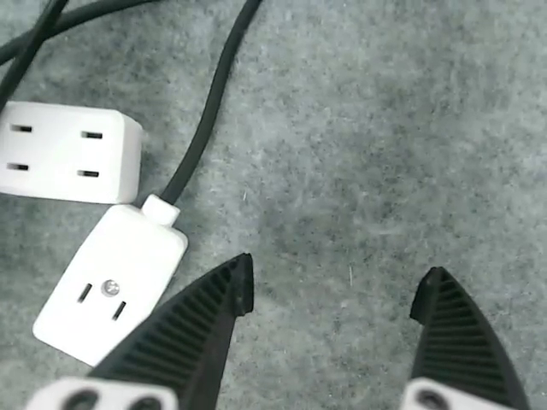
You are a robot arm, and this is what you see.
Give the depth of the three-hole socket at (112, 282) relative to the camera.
4.8 in
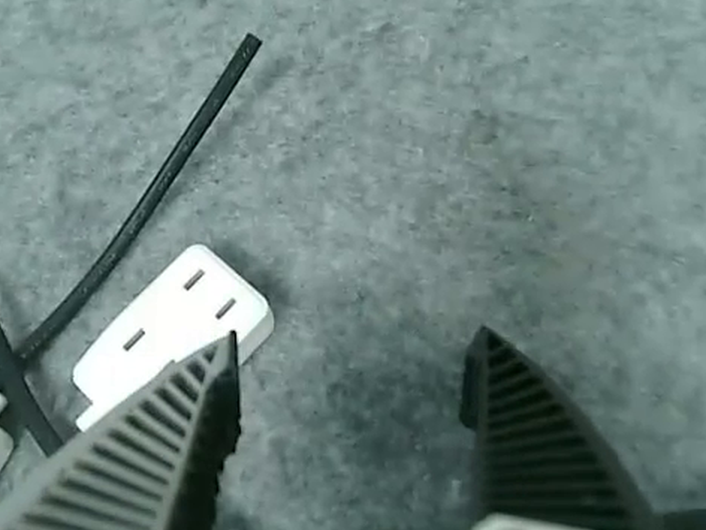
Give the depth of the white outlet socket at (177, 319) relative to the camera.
6.9 in
